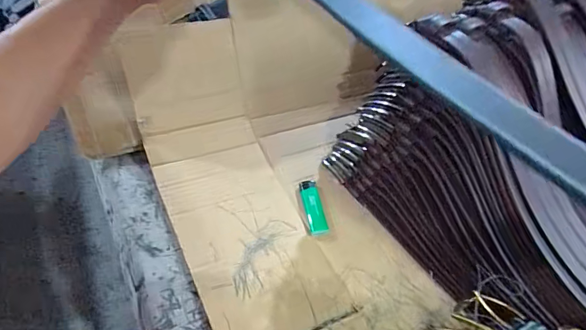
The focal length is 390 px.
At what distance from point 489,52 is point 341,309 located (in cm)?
31.9

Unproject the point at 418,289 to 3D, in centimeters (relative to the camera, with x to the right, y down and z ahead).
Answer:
(14.3, 14.3, 44.1)

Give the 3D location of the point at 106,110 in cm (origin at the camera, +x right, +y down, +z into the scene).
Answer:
(-24.7, -7.1, 51.2)

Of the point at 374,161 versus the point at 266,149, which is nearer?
the point at 374,161

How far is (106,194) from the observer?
18.90 inches

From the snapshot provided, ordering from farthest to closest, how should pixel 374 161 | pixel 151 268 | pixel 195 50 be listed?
pixel 195 50 → pixel 374 161 → pixel 151 268

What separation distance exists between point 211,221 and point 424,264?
26.6 cm

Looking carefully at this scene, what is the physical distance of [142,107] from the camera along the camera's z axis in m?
0.514

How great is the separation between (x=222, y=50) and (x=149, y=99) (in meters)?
0.122

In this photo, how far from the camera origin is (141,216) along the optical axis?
452 mm

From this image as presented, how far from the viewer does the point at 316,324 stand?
0.390 meters

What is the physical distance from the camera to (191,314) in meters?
0.378

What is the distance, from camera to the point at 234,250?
0.435 m

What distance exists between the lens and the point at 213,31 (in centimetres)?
52.9

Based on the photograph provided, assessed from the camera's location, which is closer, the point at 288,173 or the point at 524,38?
the point at 524,38

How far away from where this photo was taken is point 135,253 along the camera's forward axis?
419 millimetres

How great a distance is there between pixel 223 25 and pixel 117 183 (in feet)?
0.827

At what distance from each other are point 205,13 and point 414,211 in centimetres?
39.5

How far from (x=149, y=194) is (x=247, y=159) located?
5.45 inches

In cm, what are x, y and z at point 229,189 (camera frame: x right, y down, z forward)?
(-8.2, 3.2, 49.7)

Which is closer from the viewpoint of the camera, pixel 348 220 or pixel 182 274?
pixel 182 274

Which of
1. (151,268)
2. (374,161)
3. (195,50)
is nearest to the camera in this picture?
(151,268)

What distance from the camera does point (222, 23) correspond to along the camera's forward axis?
0.528 metres
